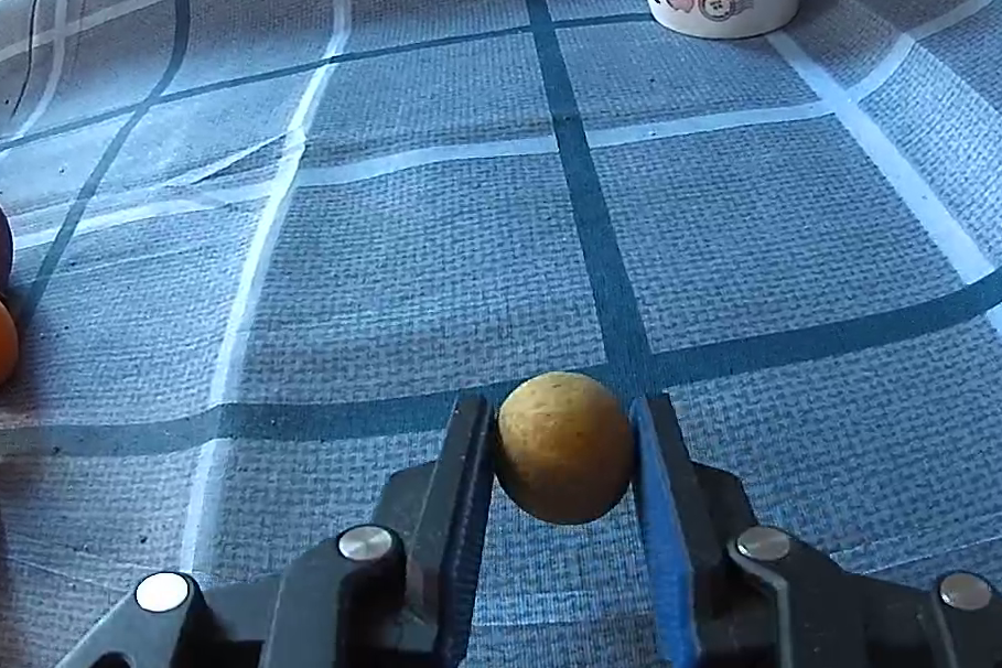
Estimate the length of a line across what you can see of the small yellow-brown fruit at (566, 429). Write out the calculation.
Physical size ≈ 2.5 cm
Edge pixels: (560, 524), (571, 373)
Size in pixels = √((571 − 560)² + (524 − 373)²) = 151 px
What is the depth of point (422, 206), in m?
0.21
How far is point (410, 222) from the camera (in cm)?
21.0
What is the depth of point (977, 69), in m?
0.19
